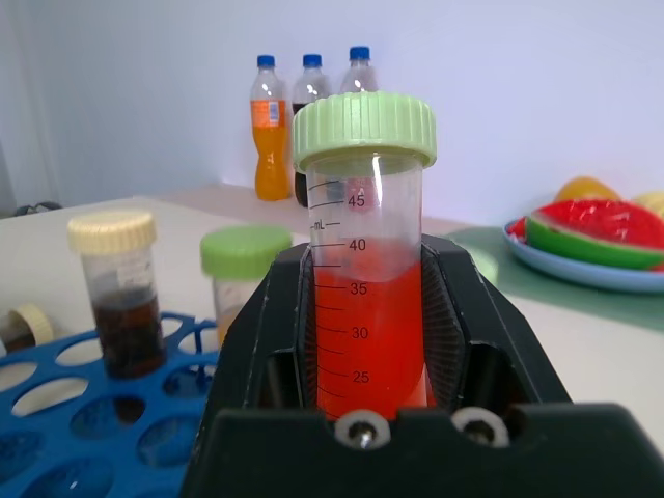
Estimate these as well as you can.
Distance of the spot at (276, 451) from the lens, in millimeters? Around 55 millimeters.
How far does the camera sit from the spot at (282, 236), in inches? Approximately 6.7 inches.
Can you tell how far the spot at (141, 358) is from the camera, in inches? I'd estimate 7.7 inches.
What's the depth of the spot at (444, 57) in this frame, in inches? 22.9 inches or so.
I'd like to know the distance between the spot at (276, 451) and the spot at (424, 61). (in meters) Somewhere around 0.636 meters.
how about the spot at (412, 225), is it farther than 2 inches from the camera Yes.
